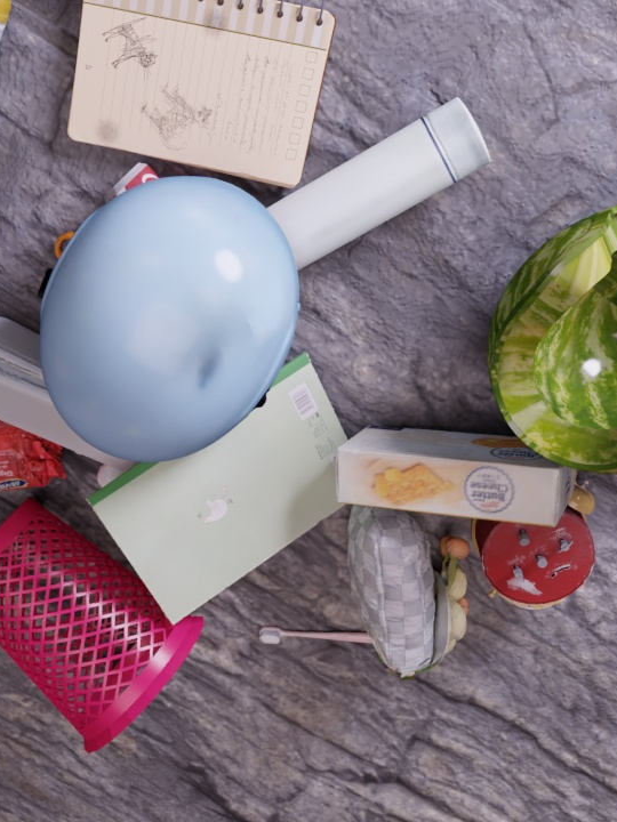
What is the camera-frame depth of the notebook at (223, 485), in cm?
103.2
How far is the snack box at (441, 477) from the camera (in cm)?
99.6
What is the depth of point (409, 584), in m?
1.02
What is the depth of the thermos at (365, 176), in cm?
95.4
